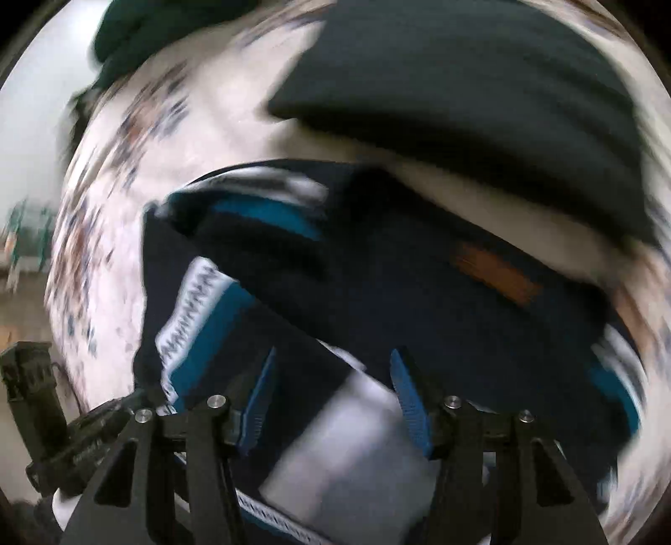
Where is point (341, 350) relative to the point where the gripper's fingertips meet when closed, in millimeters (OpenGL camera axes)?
(3, -3, -26)

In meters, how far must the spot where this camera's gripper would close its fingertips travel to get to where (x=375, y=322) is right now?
0.04

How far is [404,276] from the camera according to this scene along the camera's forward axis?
0.15 meters

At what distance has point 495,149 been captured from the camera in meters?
0.10

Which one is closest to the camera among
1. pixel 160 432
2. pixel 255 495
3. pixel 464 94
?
pixel 160 432

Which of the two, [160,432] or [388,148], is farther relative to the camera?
[388,148]

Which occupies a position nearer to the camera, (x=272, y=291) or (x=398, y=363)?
(x=398, y=363)

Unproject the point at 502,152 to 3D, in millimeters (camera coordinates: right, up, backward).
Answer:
(86, 69, -99)

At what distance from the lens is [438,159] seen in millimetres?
141

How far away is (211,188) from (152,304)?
10.2 cm

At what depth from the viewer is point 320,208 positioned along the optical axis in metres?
0.15

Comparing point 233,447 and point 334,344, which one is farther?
point 334,344

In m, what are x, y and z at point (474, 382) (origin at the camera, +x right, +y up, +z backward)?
(0.086, -0.059, -0.136)

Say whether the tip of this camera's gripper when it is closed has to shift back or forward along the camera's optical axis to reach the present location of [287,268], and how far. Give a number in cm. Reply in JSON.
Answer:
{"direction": "forward", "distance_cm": 3.7}

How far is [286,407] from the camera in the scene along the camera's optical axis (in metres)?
0.14

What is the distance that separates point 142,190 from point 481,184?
1.157 ft

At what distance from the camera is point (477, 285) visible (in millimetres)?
143

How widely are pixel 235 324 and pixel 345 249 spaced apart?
0.260 ft

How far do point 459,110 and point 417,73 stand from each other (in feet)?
0.12

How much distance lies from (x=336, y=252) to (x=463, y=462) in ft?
0.43

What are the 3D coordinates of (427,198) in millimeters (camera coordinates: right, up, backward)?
(60, 57, -153)

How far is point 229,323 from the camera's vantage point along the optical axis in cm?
13.9

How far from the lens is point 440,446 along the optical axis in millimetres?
60

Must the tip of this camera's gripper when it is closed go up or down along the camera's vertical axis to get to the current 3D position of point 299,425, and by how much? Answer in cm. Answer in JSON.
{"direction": "down", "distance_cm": 4.5}

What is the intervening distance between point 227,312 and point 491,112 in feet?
0.61

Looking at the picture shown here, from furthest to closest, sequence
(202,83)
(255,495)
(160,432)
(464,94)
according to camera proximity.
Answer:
(202,83), (255,495), (464,94), (160,432)

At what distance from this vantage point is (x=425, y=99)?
0.351 feet
